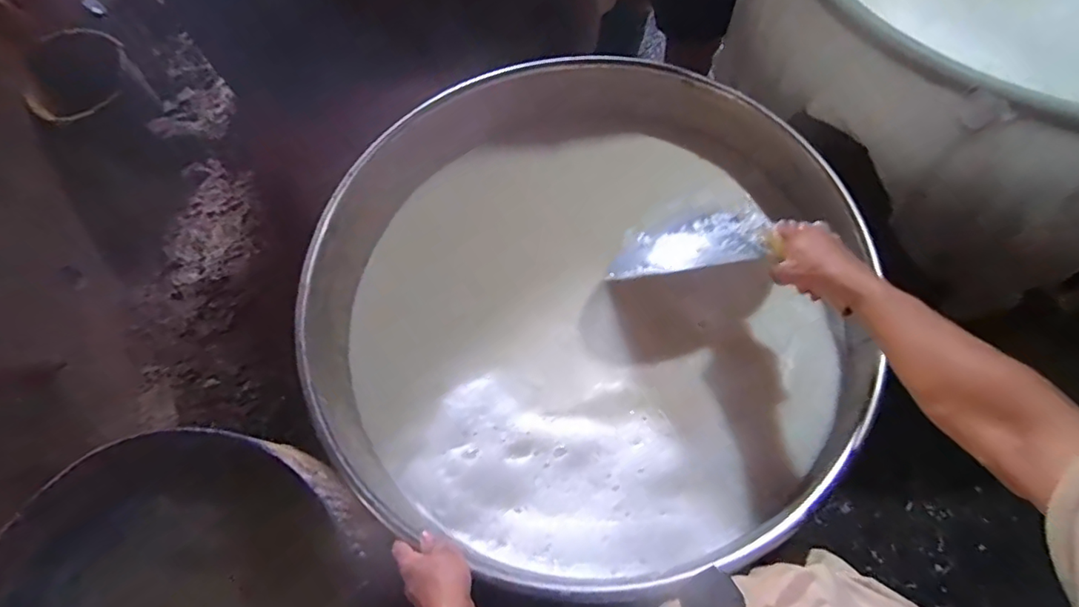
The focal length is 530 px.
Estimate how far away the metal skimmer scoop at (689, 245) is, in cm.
72.2
